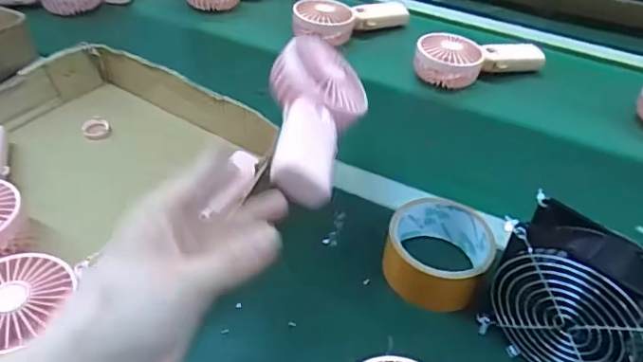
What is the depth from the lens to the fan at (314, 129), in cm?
44.4
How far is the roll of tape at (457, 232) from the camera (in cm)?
46.0
